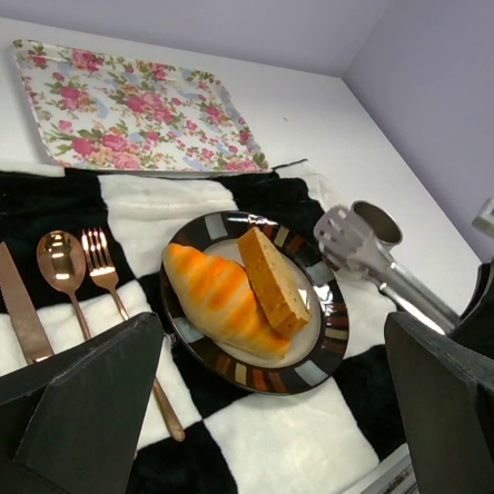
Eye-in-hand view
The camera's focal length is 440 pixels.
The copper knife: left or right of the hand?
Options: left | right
left
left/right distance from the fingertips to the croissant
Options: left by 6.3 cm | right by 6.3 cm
left by 6.3 cm
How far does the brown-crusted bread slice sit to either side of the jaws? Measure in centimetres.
Left by 1.0 cm
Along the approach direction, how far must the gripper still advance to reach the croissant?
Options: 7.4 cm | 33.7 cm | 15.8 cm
15.8 cm
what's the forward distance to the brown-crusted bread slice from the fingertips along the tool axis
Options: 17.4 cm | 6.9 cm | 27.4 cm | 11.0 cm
17.4 cm
